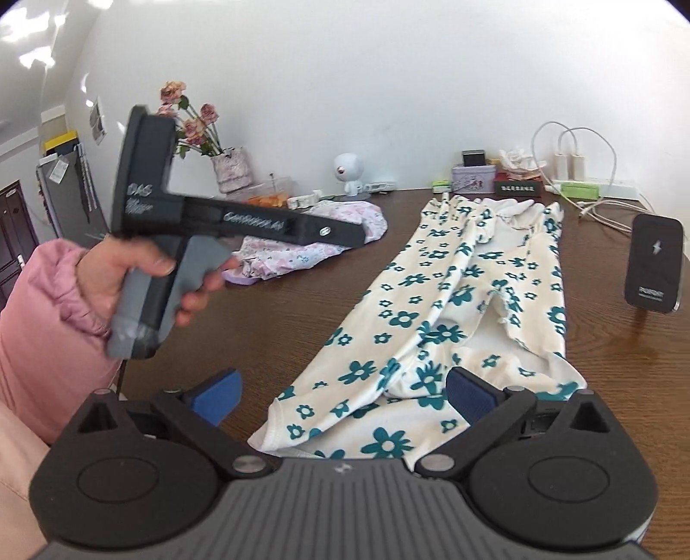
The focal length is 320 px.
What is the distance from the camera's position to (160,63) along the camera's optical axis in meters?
1.04

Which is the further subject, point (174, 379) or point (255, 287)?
point (255, 287)

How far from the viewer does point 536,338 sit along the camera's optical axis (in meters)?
0.23

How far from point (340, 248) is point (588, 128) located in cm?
62.3

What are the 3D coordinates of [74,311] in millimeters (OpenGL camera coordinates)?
(-200, -13, -173)

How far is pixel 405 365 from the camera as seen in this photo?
236 millimetres

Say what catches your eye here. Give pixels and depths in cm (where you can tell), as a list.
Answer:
- crumpled pink floral garment (312, 249)
- flower vase (231, 170): 103.4 cm

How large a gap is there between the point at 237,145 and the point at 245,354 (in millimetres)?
1033

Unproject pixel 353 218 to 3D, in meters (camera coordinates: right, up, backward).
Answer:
(0.011, 0.128, -0.534)

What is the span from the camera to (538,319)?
251 millimetres

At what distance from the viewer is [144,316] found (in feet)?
0.67

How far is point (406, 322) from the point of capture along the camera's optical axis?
11.24 inches

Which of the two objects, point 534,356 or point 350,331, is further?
point 350,331

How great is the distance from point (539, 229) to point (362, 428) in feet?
1.15

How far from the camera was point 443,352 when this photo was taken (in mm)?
245

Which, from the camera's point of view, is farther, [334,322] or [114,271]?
[334,322]

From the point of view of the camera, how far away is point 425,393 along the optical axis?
21.9 centimetres

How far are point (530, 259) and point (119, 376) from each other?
1.783 feet
